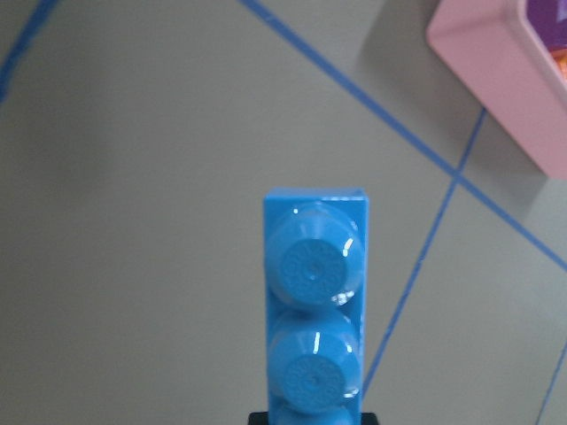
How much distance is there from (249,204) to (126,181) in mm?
97

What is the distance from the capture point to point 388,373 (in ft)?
1.47

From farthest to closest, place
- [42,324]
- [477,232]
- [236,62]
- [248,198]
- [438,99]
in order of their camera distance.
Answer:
[477,232]
[438,99]
[248,198]
[236,62]
[42,324]

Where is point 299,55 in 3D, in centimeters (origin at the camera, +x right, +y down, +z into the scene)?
(1.3, -13.2, 34.0)

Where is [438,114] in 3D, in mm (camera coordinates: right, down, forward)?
(162, -105, 432)

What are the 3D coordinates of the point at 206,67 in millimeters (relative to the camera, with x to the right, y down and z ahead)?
(-57, -109, 304)

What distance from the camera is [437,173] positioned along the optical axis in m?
0.44

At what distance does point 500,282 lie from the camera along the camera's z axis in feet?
1.75

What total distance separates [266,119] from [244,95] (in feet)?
0.09

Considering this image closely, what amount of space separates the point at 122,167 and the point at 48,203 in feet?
0.17

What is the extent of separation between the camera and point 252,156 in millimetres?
332

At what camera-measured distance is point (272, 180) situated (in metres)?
0.34

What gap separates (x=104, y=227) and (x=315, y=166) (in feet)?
0.59

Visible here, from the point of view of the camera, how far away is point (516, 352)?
0.58m

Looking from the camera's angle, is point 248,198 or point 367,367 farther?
point 367,367

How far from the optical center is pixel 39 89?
25.4cm

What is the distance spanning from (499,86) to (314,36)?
203mm

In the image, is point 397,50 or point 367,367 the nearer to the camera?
point 397,50

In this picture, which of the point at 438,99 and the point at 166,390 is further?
the point at 438,99

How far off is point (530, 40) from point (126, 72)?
31.4 cm

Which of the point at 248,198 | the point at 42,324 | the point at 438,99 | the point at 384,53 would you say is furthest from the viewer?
the point at 438,99

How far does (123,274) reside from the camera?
295 mm

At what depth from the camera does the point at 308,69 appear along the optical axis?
13.65 inches
